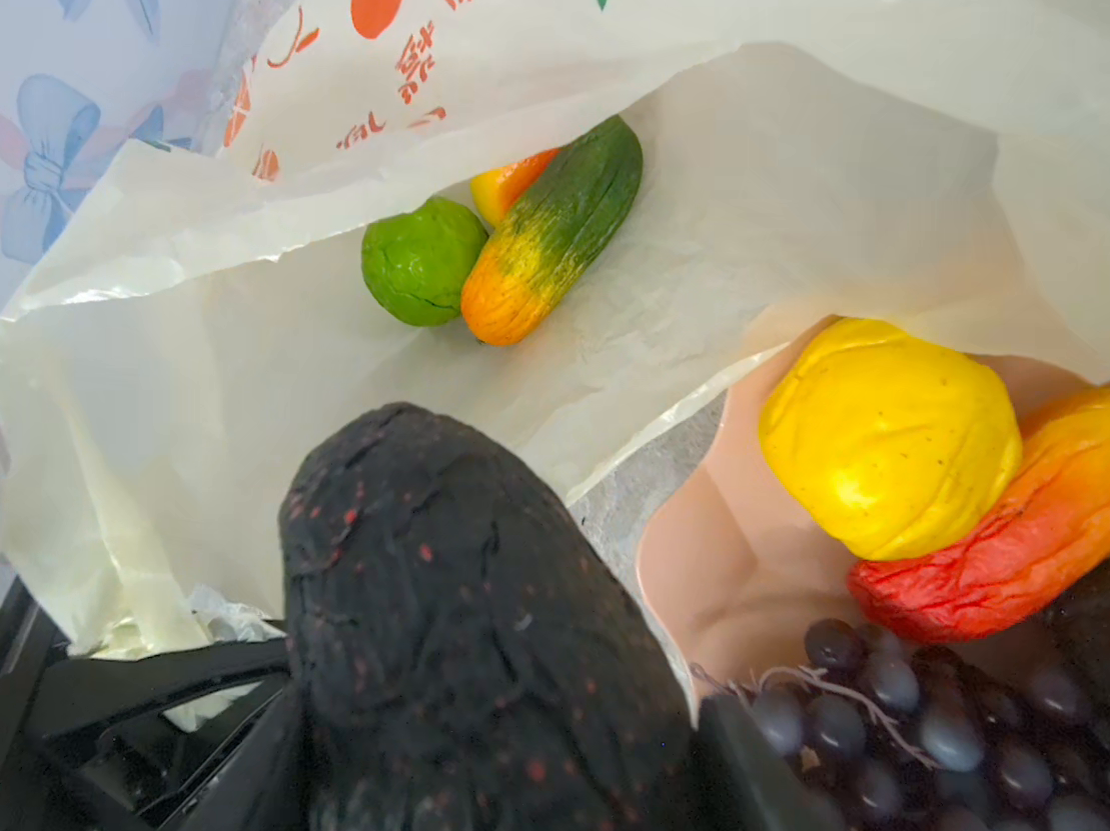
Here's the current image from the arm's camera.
(1) From the camera's view, to catch the yellow fruit at (891,440) before it topples sideways into the bright green round fruit at (417,248), put the support on its left or right side?
Solution: Left.
(2) A curtain drawn across the picture starting from the left side would cover which first, the bright green round fruit at (417,248) or the yellow fruit at (891,440)?
Solution: The bright green round fruit.
